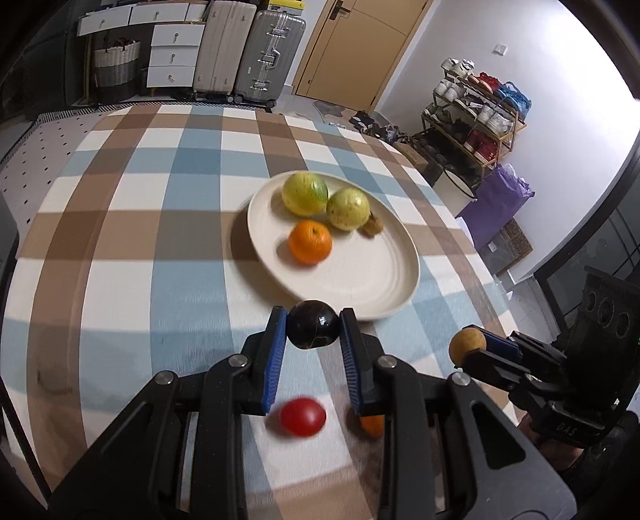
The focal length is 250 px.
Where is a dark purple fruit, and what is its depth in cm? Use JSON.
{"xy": [312, 322], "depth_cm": 11.6}
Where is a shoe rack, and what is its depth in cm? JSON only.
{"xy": [505, 141], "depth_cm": 113.9}
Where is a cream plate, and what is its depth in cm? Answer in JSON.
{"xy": [367, 275], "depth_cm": 26.8}
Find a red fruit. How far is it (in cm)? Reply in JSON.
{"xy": [303, 416], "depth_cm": 13.5}
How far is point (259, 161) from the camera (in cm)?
34.0
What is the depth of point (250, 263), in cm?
23.0
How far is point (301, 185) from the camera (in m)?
0.257
